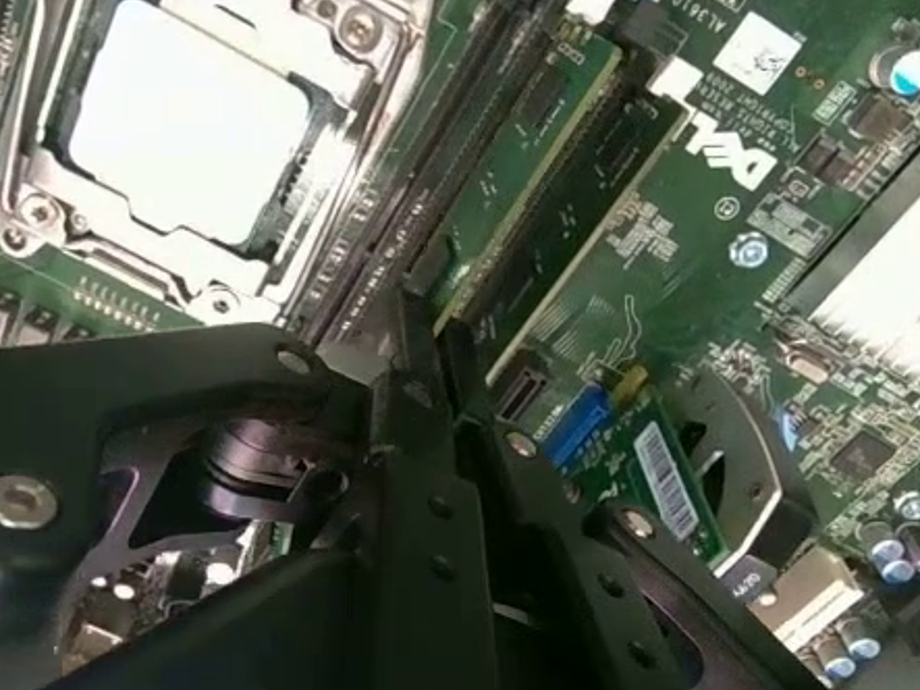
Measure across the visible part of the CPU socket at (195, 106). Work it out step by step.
Physical size ≈ 7.7 cm
Edges: (21, 59), (374, 155)
Size in pixels = √((374 - 21)² + (155 - 59)²) = 366 px
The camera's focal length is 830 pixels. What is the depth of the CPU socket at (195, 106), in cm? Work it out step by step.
Distance = focal length × physical size / size in pixels = 830 × 7.7 / 366 = 17.5 cm
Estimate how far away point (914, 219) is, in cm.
16.7
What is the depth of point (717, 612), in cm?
10.8
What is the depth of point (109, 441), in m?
0.089
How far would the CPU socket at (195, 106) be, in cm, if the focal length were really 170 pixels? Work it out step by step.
Distance = focal length × physical size / size in pixels = 170 × 7.7 / 366 = 3.6 cm
